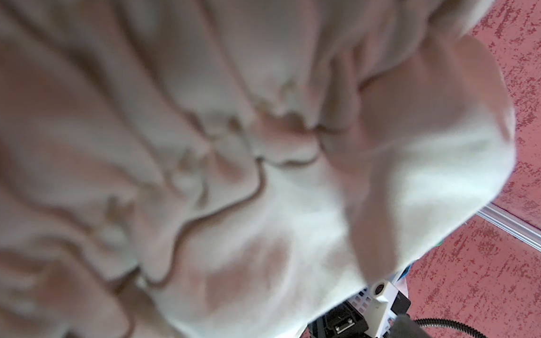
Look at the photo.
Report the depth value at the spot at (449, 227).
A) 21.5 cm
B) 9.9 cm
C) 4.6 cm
B) 9.9 cm
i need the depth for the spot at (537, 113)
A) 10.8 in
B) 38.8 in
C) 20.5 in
C) 20.5 in
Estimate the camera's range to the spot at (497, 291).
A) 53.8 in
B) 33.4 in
B) 33.4 in
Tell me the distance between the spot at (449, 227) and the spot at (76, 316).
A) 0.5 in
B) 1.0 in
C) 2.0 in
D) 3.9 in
D) 3.9 in
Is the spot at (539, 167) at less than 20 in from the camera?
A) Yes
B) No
B) No
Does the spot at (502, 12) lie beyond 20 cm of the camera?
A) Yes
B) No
A) Yes
